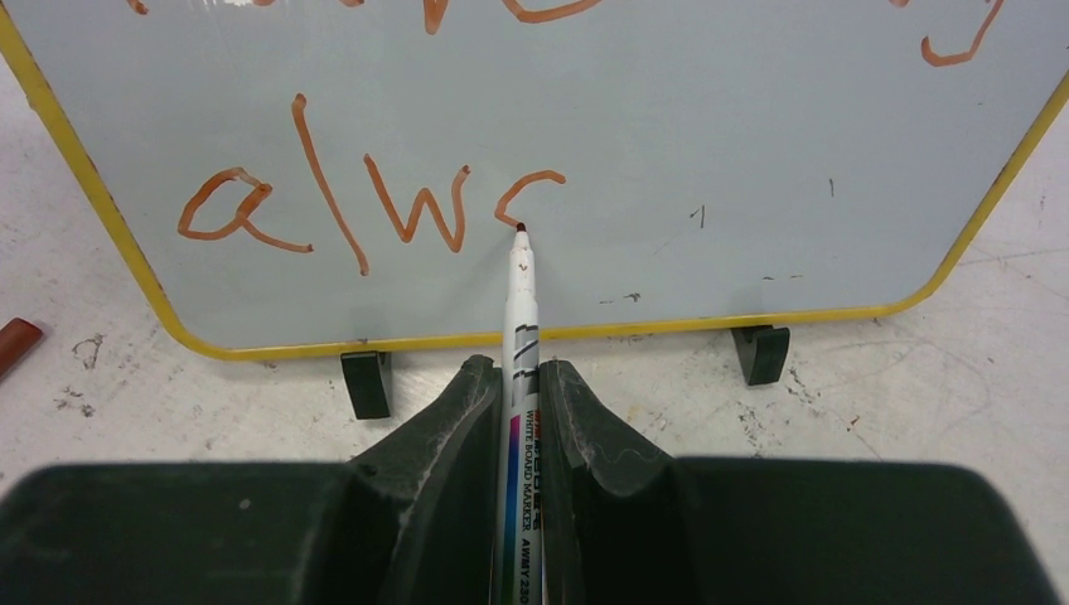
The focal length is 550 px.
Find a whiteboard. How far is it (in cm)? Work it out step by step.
Position in the image: (748, 151)
Opposite edges: (80, 178), (1009, 178)
Size in the image = 1009 - 80 = 929 px
Physical size ≈ 29.2 cm
Depth = focal length × physical size / size in the image = 550 × 29.2 / 929 = 17.3 cm
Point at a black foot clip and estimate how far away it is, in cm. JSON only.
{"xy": [763, 340], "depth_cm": 21.2}
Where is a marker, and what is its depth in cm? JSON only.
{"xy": [517, 547], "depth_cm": 10.8}
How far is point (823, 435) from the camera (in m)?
0.228
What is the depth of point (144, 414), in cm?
21.2
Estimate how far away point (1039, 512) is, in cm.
22.3
